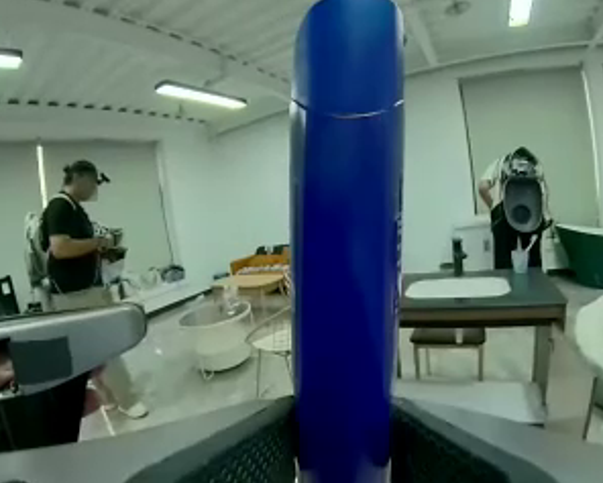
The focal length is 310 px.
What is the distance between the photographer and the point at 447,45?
2.936 metres

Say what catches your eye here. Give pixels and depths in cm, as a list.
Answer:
- tall blue bottle [351, 270]: 8.1 cm

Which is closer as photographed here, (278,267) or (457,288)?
(457,288)

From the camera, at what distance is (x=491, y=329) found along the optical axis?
208.9 centimetres

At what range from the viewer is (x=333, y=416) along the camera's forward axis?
0.281 ft

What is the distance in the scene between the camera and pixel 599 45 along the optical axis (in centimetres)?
217.2

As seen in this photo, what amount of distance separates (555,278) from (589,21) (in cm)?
288.0

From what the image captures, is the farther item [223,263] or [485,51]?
[223,263]

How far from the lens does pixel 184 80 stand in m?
3.310

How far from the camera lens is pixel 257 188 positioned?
4.862 m

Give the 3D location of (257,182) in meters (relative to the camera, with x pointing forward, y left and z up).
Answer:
(4.843, 0.698, 0.930)

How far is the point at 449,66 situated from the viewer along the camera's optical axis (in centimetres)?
316.4

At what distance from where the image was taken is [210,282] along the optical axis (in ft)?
16.500

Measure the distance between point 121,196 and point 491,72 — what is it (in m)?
5.005

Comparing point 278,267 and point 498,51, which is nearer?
point 498,51

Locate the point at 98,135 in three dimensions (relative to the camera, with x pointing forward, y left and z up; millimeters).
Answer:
(3617, 2641, 1361)

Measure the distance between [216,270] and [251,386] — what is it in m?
3.379

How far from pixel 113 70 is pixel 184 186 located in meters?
2.164
